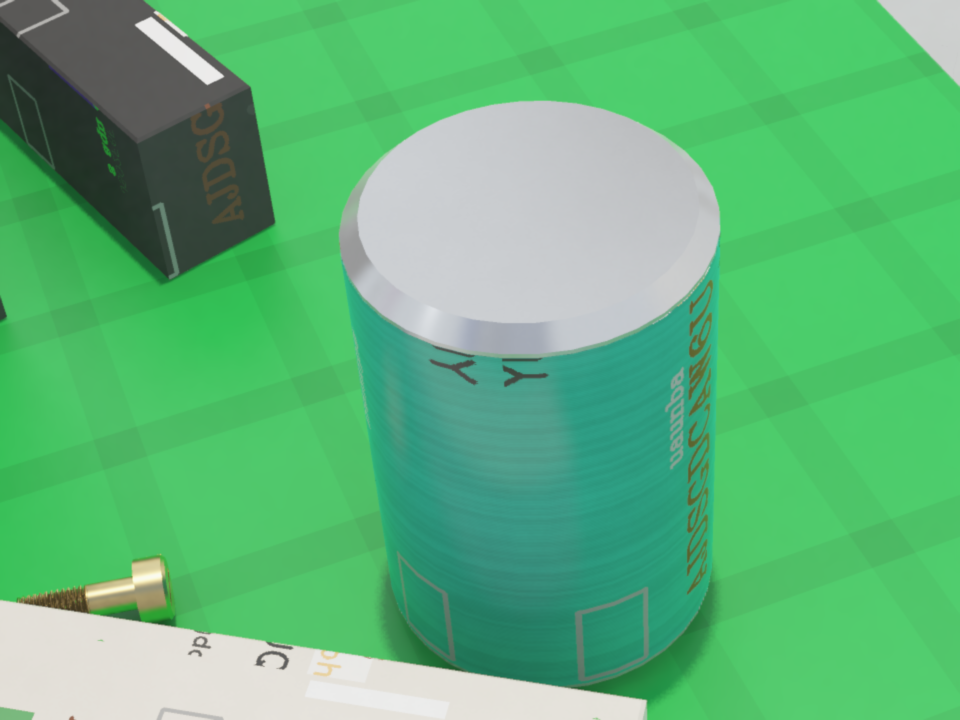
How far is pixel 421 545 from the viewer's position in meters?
0.413

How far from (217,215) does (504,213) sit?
0.174 meters

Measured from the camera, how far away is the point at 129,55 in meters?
0.533

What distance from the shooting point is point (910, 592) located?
44.8cm

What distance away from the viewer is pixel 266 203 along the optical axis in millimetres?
547

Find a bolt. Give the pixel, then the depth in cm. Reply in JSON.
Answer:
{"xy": [119, 594], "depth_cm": 44.9}

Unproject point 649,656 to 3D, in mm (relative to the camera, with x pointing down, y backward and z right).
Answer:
(65, -433, 37)

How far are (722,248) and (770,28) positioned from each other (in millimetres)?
102

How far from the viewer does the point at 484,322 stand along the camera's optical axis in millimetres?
360

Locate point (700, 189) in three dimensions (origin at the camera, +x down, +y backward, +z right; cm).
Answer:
(-3.3, -38.4, 4.3)

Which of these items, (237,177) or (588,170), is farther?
(237,177)

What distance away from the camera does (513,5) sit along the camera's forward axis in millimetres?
622

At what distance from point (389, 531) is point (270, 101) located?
20.8cm

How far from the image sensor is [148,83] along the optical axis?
0.523 meters

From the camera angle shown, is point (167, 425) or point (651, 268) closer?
point (651, 268)

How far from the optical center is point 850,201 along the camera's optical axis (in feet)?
1.788

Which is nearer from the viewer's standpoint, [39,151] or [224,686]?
[224,686]

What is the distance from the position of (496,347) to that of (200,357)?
17.5 cm
